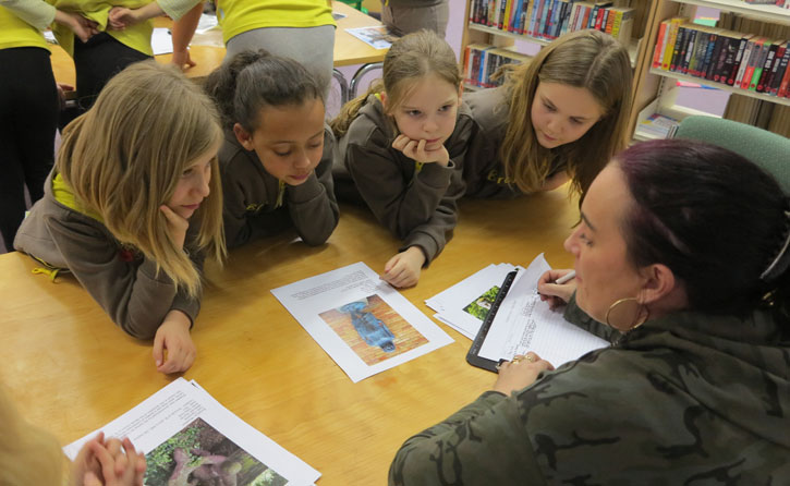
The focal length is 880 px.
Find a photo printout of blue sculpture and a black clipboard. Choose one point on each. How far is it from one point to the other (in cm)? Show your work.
Photo printout of blue sculpture: at (361, 319), depth ≈ 146.2 cm
Black clipboard: at (487, 326), depth ≈ 146.3 cm
Difference in the image plane ≈ 21.1 cm
Depth difference = 146.3 − 146.2 = 0.1 cm
Straight-line distance = √(difference in the image plane² + depth difference²) = √(21.1² + 0.1²) = 21.1 cm
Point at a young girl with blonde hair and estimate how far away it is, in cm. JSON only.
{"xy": [136, 207], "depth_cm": 130.1}
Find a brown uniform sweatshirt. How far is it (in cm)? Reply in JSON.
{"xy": [104, 265], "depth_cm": 138.2}
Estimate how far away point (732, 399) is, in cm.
96.4
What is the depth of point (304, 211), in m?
1.620
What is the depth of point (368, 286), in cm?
155.7
